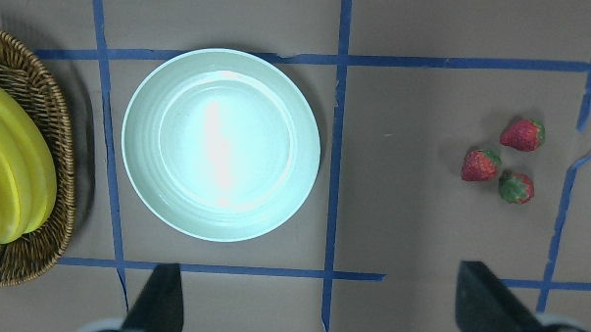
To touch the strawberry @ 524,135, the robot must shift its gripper 20.6 cm to the right, 0.8 cm up and 28.2 cm forward.
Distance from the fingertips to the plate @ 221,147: 32.5 cm.
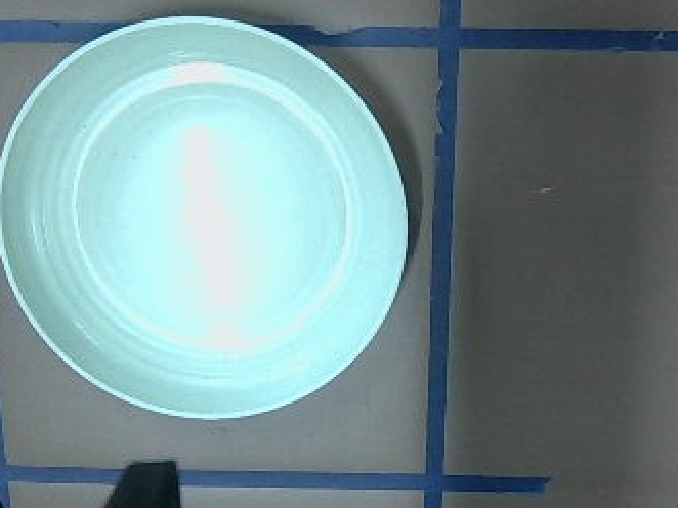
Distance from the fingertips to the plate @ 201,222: 33.9 cm.
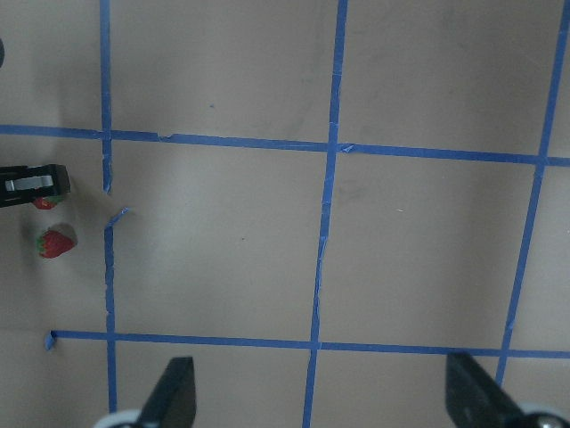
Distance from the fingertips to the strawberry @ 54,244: 38.0 cm.
